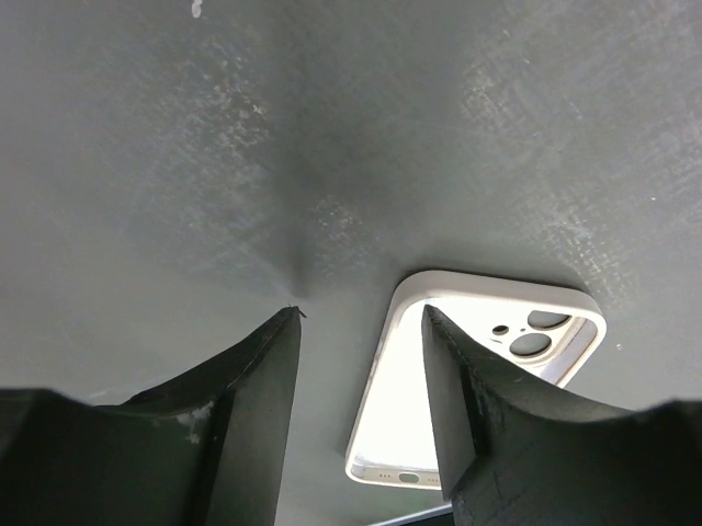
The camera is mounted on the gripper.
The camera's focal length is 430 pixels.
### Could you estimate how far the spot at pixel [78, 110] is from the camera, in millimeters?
112 mm

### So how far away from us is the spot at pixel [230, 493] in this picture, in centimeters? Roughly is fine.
7 cm

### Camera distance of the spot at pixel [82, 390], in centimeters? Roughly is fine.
20 cm

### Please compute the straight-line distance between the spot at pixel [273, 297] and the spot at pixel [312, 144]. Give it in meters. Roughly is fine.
0.06 m

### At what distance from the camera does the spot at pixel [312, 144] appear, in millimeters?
117 mm

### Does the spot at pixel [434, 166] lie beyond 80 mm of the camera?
Yes

